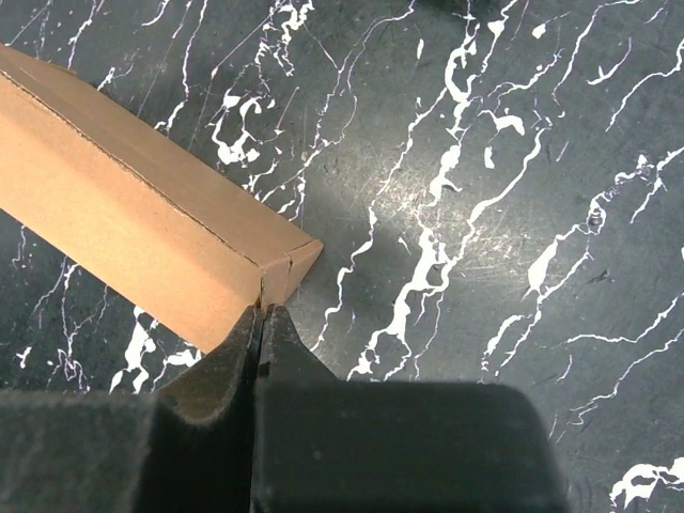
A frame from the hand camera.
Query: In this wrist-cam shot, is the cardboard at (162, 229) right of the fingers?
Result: No
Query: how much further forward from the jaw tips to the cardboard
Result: 44 mm
